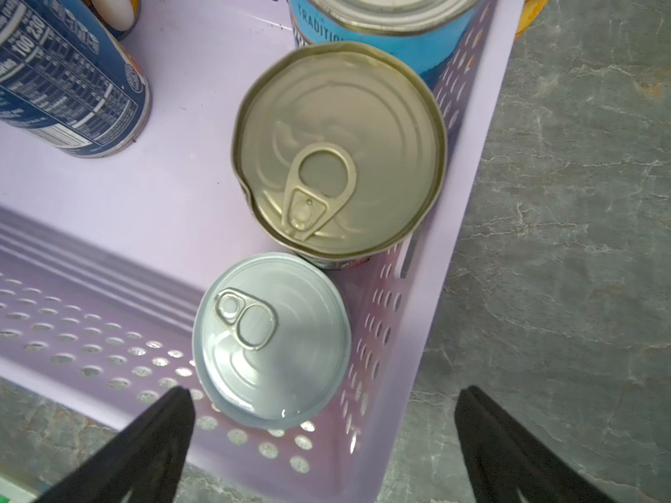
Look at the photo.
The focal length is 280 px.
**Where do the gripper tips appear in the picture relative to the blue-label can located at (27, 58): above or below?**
Below.

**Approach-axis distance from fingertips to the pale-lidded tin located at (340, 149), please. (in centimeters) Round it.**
4 cm.

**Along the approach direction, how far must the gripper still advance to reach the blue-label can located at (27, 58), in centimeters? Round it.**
10 cm.

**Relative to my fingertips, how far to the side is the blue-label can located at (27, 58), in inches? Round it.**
6 in to the left.

